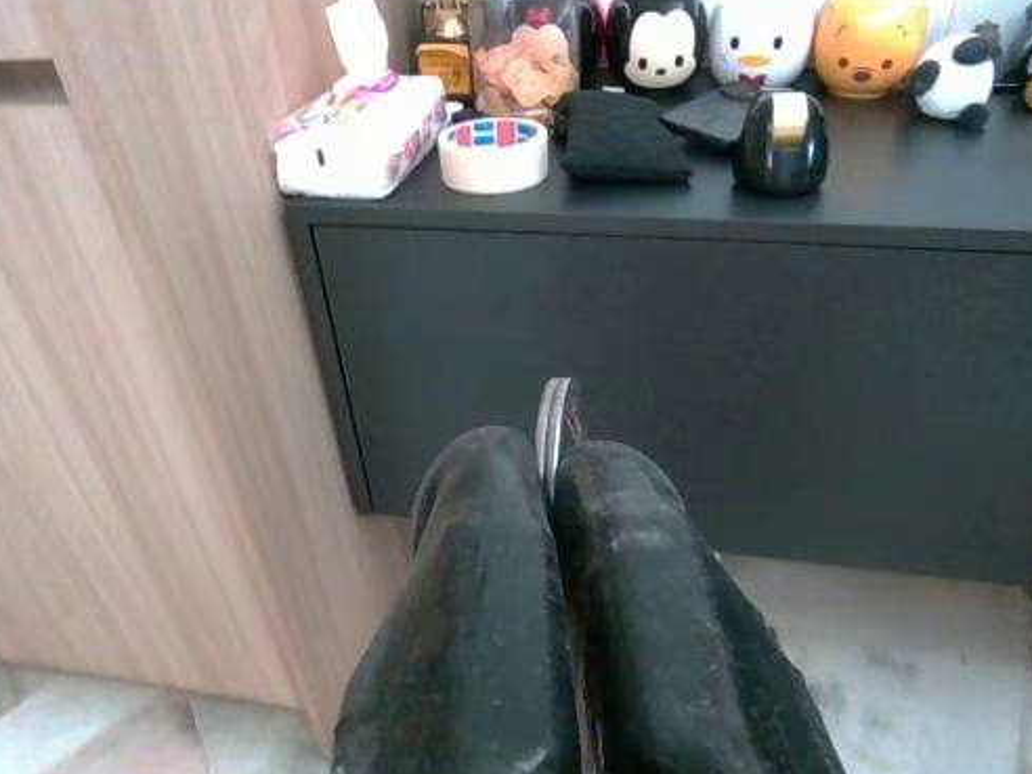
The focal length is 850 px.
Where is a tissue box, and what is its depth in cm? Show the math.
Position in the image: (357, 141)
Opposite edges: (359, 87), (359, 198)
Apparent span = 198 - 87 = 111 px
True span ~ 8.5 cm
Depth = focal length * true span / apparent span = 850 * 8.5 / 111 = 65.1 cm
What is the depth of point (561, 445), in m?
0.095
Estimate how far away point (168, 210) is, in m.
0.567
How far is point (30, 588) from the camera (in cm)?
84.5
